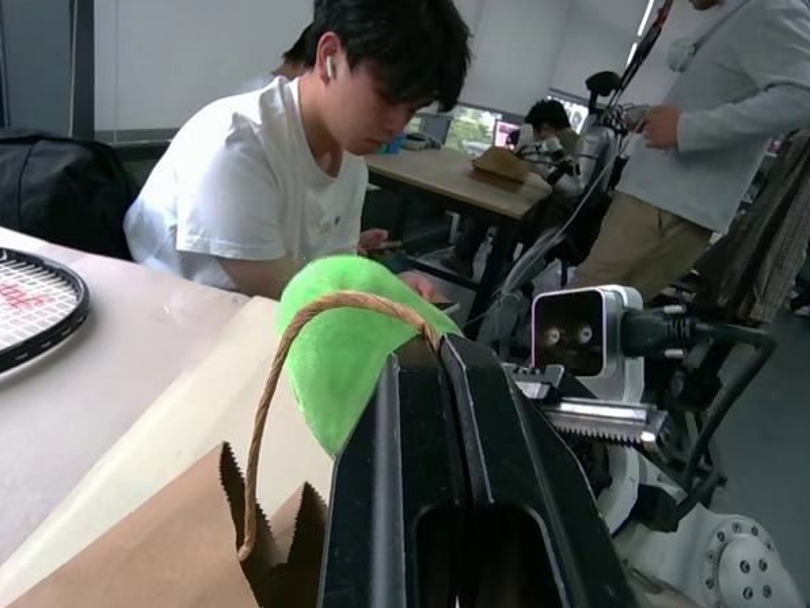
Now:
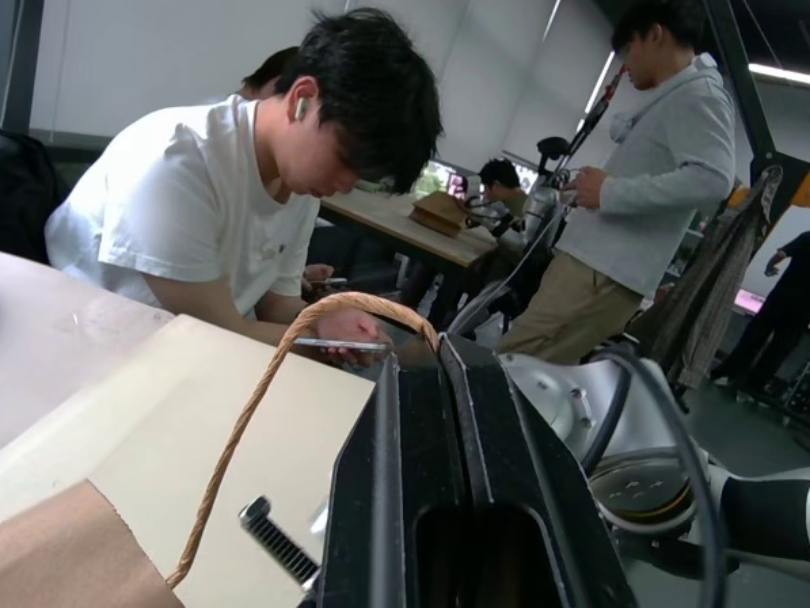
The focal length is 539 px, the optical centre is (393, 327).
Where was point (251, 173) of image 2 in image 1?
[303, 150]
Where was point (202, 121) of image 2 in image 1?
[255, 107]
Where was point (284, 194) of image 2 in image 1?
[334, 168]
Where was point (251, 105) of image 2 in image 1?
[294, 83]
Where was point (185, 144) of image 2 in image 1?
[242, 132]
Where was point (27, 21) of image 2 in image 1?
[82, 29]
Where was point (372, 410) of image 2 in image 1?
on the gripper
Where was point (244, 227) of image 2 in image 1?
[303, 205]
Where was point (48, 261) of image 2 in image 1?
[130, 256]
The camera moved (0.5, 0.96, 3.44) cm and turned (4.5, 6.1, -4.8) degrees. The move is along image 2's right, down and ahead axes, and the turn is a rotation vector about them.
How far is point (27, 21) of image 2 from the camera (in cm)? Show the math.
Match in image 1: (82, 29)
Lens distortion: too large to triangulate
Depth: about 97.3 cm
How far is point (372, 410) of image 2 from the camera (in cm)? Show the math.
Match in image 1: it moves with the camera, so can't triangulate
Depth: about 7.4 cm
